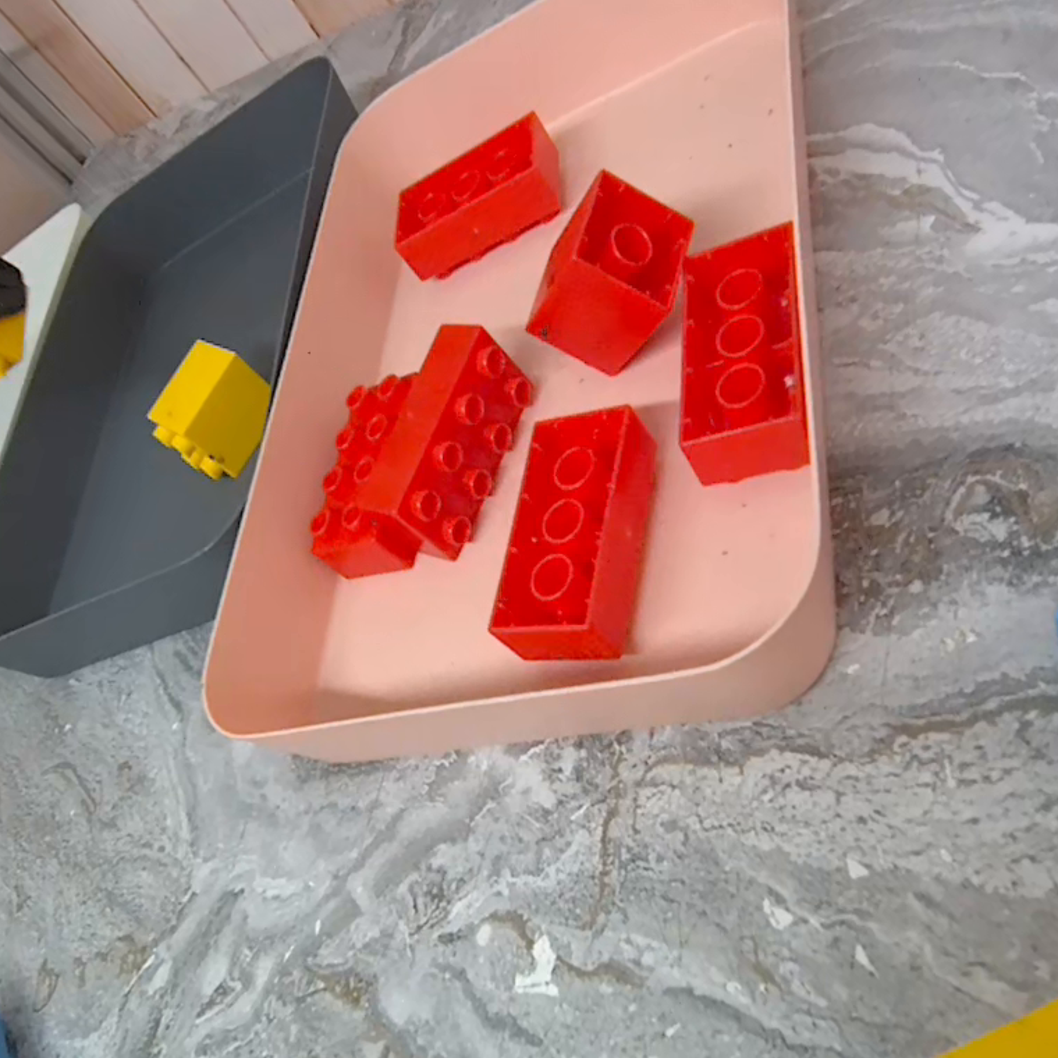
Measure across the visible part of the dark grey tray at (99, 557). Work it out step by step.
Physical size ≈ 28.3 cm
Opposite edges: (64, 672), (235, 110)
Size in the image = √((235 − 64)² + (672 − 110)²) = 587 px
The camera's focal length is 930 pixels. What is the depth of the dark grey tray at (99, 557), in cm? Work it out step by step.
Distance from the camera = focal length × physical size ÷ size in the image = 930 × 28.3 ÷ 587 = 44.8 cm
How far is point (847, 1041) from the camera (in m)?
0.187
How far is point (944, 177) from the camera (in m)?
0.265
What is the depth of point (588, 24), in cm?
35.2
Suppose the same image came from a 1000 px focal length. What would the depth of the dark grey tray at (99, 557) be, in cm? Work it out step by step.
Distance from the camera = focal length × physical size ÷ size in the image = 1000 × 28.3 ÷ 587 = 48.2 cm
